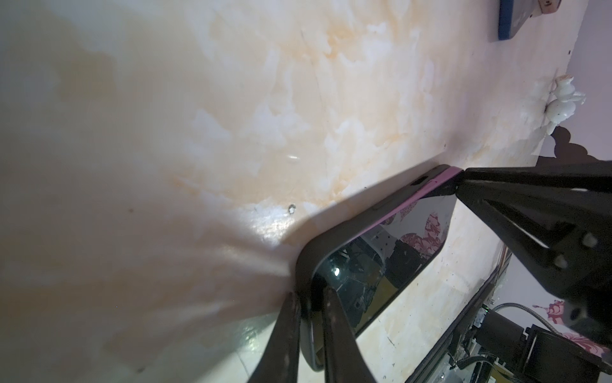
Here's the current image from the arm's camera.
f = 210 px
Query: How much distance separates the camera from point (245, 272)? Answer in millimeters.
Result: 80
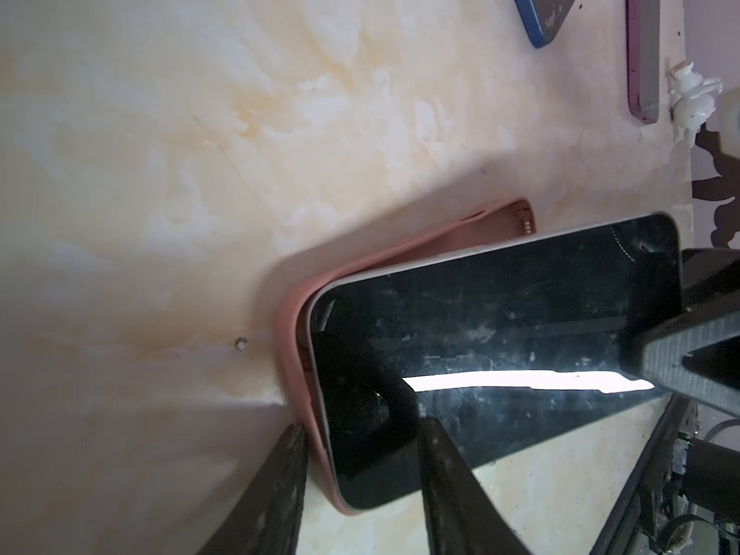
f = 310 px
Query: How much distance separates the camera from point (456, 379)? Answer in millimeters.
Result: 104
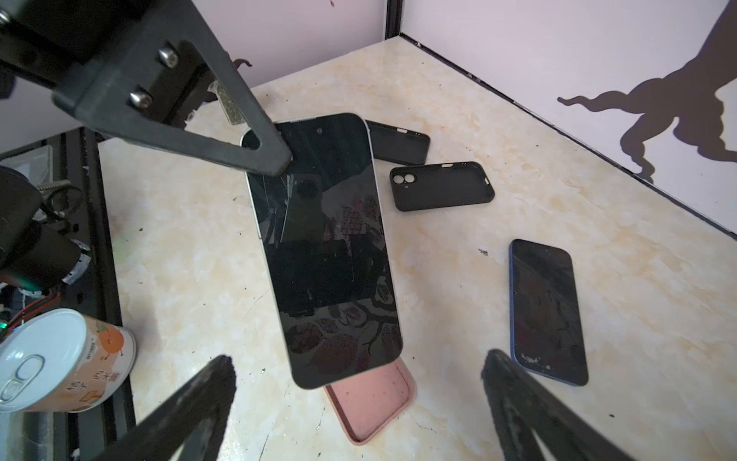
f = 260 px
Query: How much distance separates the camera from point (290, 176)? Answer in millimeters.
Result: 141
